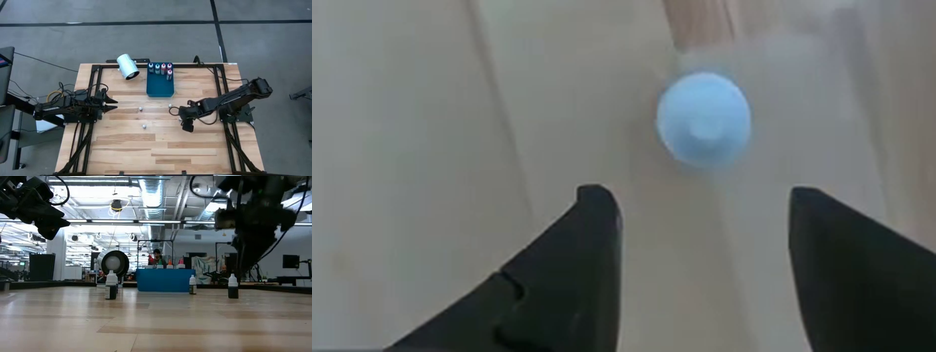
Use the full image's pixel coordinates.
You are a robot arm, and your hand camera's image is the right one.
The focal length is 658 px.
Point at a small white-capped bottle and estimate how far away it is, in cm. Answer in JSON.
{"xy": [704, 120], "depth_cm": 13.6}
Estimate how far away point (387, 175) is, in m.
0.16
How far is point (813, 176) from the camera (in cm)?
15.4
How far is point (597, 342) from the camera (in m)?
0.08
